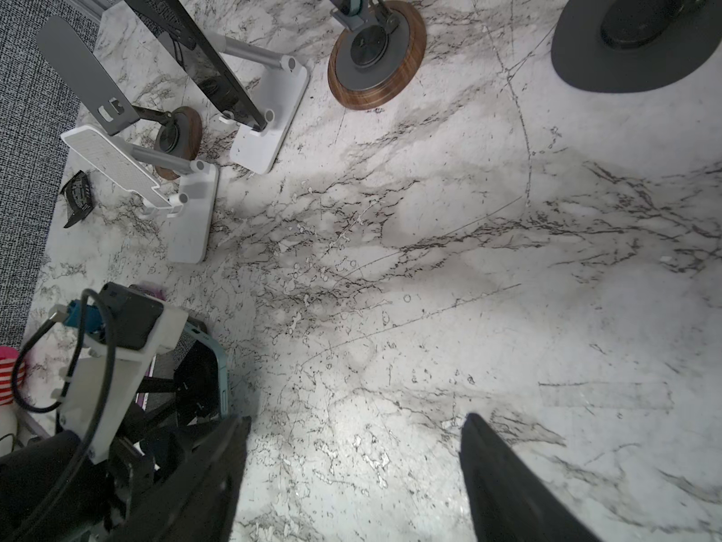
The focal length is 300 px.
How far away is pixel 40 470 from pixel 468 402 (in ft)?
0.824

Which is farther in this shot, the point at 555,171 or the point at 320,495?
the point at 320,495

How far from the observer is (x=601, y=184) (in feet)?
0.611

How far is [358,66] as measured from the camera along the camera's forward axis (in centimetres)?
26.1

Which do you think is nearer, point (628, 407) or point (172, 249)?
point (628, 407)

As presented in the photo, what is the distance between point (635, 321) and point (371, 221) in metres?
0.174

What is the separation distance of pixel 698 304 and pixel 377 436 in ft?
0.651

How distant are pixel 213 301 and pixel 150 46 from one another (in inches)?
16.95

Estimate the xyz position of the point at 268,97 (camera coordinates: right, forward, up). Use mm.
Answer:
(-99, 312, 172)

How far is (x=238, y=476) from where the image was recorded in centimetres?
9.2

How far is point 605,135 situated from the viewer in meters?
0.188

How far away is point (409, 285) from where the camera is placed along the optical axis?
230 millimetres

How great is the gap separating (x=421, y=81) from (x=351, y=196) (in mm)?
104

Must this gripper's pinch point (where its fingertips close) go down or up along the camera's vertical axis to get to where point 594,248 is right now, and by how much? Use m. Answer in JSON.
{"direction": "up", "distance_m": 0.060}

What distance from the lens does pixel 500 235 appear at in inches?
8.16

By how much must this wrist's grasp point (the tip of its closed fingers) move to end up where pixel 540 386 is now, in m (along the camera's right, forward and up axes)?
(0.111, 0.092, -0.017)

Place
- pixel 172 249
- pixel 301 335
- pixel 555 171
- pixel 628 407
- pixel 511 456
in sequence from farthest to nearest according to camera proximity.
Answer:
pixel 172 249, pixel 301 335, pixel 555 171, pixel 628 407, pixel 511 456

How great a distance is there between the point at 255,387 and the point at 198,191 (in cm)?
21.8

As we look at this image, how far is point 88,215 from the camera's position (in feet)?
1.578

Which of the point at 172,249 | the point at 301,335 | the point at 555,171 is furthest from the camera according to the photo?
the point at 172,249

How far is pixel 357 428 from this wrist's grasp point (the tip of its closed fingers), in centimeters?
15.3

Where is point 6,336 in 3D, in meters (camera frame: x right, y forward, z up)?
(-0.682, 0.559, -0.118)

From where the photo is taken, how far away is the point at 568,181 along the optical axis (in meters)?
0.194

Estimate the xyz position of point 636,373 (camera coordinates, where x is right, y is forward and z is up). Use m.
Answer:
(0.147, 0.170, -0.051)

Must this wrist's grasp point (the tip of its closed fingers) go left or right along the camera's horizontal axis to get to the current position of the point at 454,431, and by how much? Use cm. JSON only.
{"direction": "right", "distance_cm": 6.5}

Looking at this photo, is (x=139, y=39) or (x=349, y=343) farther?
(x=139, y=39)

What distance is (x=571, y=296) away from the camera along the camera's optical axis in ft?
0.611
